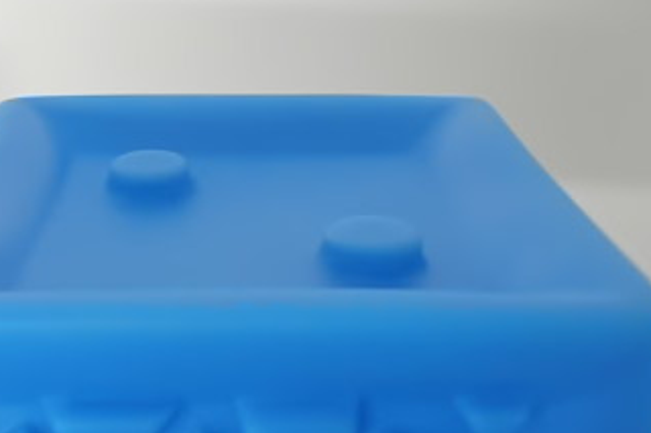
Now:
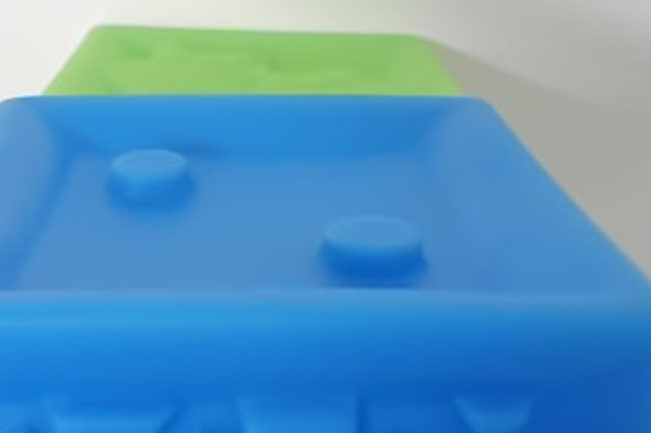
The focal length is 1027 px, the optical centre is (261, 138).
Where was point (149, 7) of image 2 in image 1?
out of view
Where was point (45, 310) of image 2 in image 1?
on the gripper
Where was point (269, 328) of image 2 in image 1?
moved
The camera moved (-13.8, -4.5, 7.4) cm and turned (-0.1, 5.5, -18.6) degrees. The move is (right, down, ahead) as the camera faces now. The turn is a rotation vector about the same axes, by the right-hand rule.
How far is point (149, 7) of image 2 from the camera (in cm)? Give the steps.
In image 1: out of view, so can't triangulate
Depth by eye ~ 16.3 cm
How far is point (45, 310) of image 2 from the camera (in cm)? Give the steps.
In image 1: it moves with the camera, so can't triangulate
Depth by eye ~ 7.0 cm
